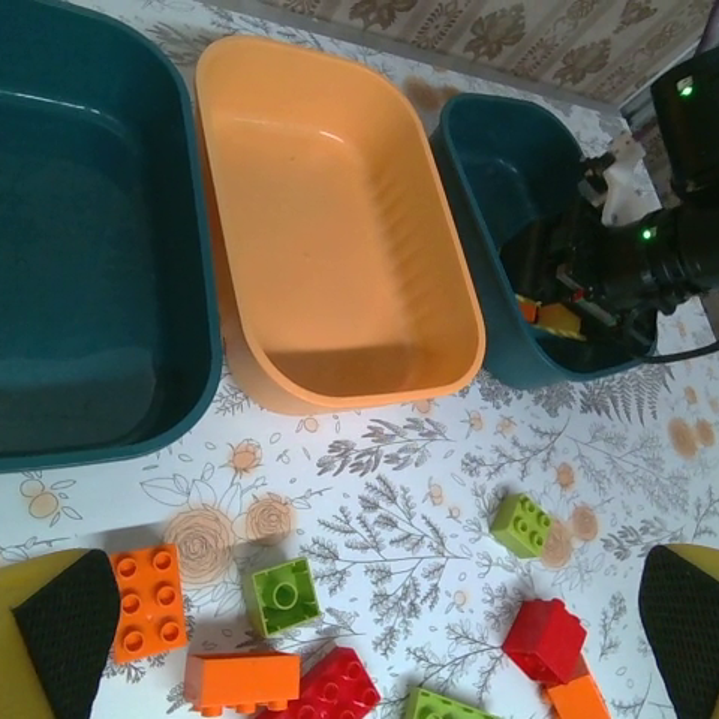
Tap the orange brick at <150, 628> on its right side, camera view. Does the orange brick at <150, 628> end up farther or closer, relative to the green brick at <277, 592>? Format: JSON -> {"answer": "farther"}
Bucketing x into two bins where bin 0 is the right half, which does the orange brick at <150, 628> fall in, column 0 or column 1? Format: JSON -> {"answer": "column 1"}
